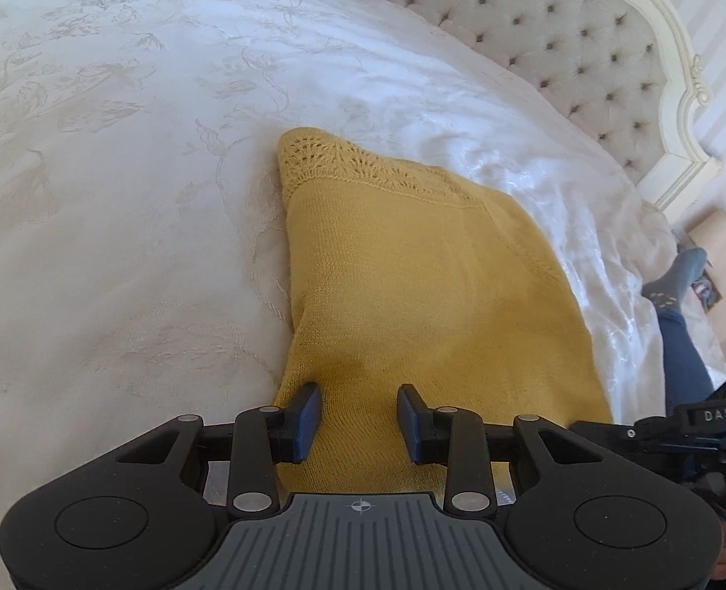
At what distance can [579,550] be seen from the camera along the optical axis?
0.136 ft

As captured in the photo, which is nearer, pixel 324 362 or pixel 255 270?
pixel 324 362

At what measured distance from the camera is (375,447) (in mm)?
136

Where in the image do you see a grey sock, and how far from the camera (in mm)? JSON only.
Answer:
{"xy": [677, 278], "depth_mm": 517}

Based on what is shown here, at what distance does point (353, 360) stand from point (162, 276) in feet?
0.306

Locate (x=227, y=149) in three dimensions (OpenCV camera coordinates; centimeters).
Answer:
(-8.9, -9.7, 22.0)

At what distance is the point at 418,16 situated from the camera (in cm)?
98.8

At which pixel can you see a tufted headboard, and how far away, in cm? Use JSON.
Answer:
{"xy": [588, 52], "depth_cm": 102.8}

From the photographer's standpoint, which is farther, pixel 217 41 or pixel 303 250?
pixel 217 41

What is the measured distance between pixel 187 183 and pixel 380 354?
0.466ft

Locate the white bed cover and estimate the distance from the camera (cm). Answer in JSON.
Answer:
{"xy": [117, 226], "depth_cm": 15.1}

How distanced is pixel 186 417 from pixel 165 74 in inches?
11.79

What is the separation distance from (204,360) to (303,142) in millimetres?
151

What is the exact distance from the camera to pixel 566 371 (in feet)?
0.671

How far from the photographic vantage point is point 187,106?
22.9 centimetres

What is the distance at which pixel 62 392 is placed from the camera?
0.335ft

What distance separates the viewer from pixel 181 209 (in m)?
0.175

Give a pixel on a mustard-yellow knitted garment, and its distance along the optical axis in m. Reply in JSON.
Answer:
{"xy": [414, 285], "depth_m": 0.185}

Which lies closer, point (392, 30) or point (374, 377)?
point (374, 377)

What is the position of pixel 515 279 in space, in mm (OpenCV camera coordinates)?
(104, -11, 237)

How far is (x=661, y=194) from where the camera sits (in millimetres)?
1199
